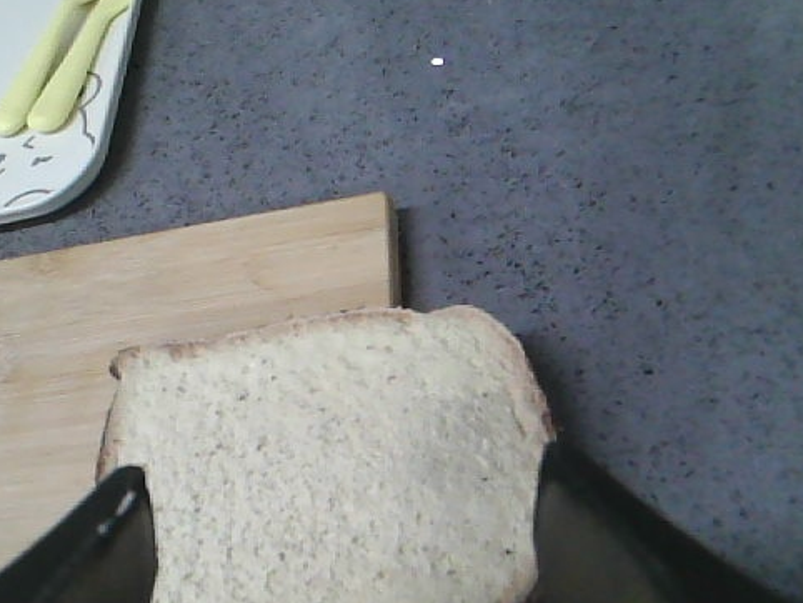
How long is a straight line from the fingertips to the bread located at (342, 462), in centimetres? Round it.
12

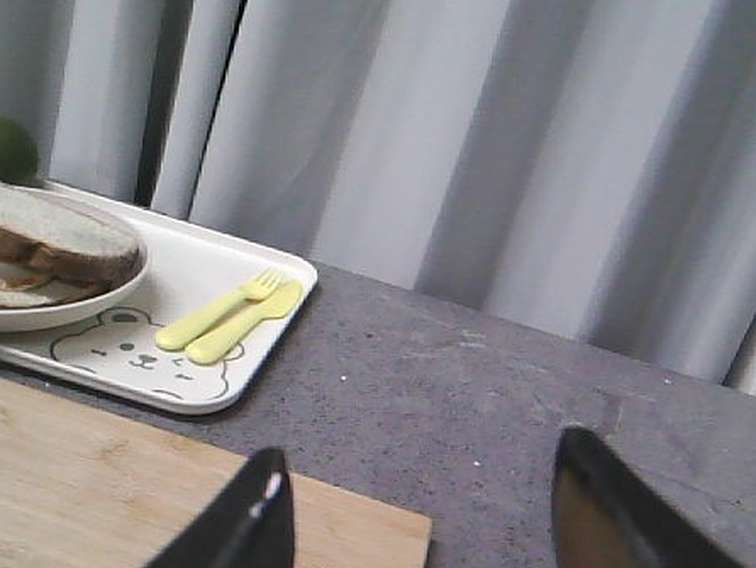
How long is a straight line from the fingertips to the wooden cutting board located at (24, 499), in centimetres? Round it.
34

